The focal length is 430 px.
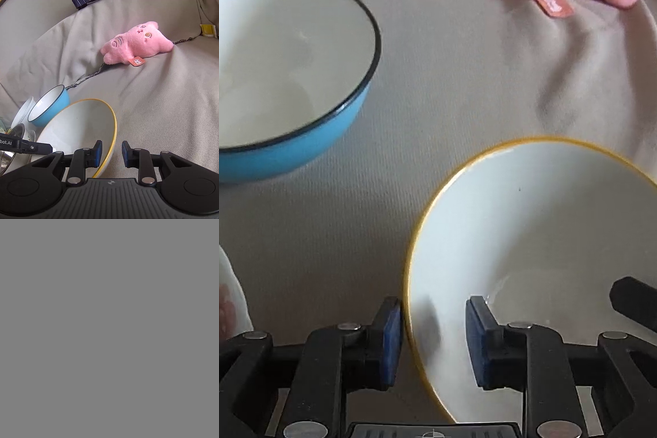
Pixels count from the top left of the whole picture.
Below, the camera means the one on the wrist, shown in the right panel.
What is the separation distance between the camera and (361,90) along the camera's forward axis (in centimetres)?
18.7

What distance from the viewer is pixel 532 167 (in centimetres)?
16.5

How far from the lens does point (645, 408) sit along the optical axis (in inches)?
2.49

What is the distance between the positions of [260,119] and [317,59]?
5.1cm

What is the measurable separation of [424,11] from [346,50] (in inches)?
5.49

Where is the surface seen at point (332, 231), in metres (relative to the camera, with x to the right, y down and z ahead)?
(-0.056, 0.007, 0.226)

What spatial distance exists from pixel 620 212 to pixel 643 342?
9.6 cm

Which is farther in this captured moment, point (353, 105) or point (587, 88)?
point (587, 88)

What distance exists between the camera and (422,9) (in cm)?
32.6

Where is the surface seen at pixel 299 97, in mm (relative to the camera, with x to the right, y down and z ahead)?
(-87, -76, 255)

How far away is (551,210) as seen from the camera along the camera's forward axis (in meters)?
0.17

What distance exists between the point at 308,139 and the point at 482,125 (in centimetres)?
13.3

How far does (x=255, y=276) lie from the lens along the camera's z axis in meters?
0.21

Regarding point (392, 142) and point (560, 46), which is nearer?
point (392, 142)

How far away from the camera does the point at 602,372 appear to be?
0.09m

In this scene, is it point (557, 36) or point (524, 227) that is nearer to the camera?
point (524, 227)

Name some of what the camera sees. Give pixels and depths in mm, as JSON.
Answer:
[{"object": "yellow-rimmed bowl", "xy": [557, 248], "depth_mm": 179}, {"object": "grey sofa cover", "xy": [546, 63], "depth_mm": 320}, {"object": "blue bowl", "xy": [250, 76], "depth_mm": 252}]

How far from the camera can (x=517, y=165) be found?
0.16 meters
